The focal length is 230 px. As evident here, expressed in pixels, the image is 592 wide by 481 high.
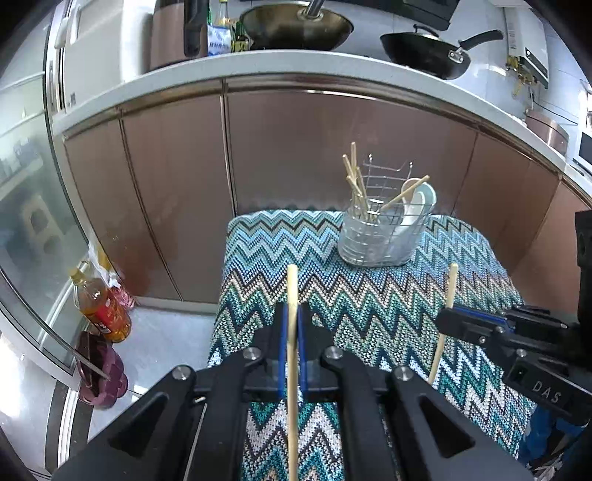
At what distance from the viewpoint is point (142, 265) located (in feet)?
2.099

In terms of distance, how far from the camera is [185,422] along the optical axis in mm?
48

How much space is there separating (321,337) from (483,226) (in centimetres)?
75.0

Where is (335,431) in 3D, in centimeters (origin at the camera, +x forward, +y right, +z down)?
(18.2, 4.5, 19.4)

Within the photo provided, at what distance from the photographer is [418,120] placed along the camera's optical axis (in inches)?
14.12

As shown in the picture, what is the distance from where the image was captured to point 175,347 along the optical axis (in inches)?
28.06

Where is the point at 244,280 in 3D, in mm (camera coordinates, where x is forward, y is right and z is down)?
(328, -72, 47)

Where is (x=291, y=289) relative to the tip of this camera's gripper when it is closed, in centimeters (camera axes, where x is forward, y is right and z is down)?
(-0.5, -0.1, -1.2)

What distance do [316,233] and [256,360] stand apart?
1.233ft

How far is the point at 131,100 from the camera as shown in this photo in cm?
31.4

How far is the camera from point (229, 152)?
419 millimetres

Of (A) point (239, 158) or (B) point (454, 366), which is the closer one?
(B) point (454, 366)

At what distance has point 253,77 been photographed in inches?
12.58

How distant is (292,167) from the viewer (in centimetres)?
44.5

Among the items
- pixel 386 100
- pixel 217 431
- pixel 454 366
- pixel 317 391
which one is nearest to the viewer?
pixel 217 431

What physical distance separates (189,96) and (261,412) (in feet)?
1.703

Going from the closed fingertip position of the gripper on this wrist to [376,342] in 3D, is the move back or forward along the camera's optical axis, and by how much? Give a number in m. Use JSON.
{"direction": "forward", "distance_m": 0.136}

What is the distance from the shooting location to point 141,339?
711 mm

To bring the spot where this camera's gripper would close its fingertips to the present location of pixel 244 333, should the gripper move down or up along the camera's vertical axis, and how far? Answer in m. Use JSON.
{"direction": "down", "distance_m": 0.074}

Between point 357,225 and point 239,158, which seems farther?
point 239,158

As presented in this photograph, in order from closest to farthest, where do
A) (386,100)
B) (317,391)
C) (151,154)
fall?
(317,391) < (386,100) < (151,154)

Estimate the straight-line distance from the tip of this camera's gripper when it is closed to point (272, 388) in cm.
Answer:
6.5

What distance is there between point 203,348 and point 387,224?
2.421ft

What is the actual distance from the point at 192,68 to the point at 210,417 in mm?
482

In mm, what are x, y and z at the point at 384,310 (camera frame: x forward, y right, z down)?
(305, 134, 90)

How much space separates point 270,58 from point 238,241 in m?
0.343
